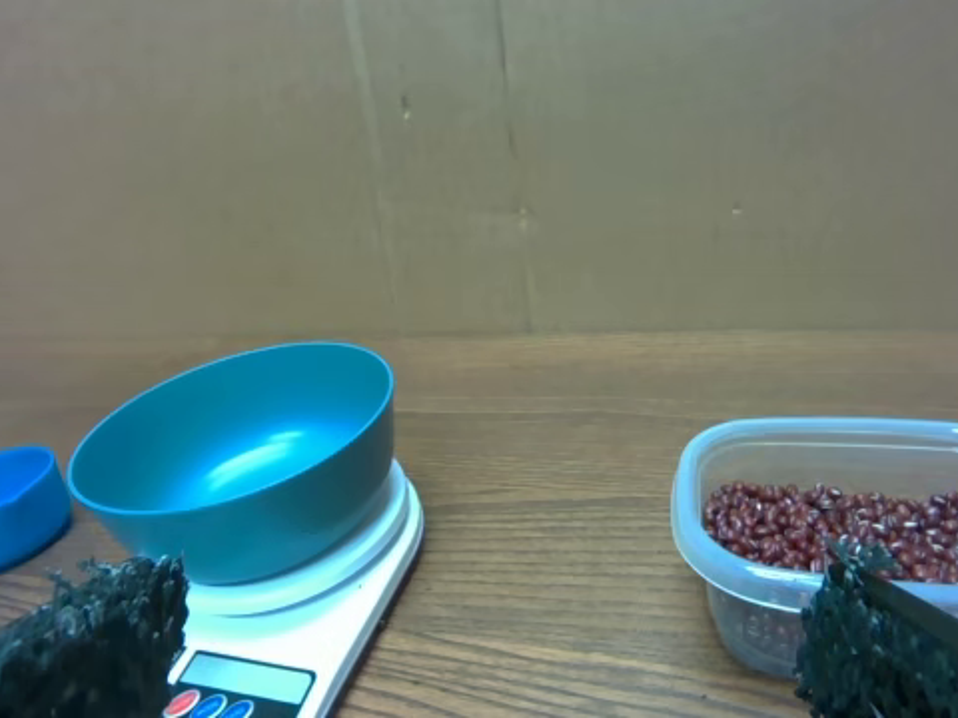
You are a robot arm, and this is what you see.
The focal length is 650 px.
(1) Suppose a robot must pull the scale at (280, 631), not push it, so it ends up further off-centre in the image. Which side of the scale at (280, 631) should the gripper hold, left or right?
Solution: left
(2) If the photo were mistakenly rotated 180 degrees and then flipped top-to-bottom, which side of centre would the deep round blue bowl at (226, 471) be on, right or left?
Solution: right
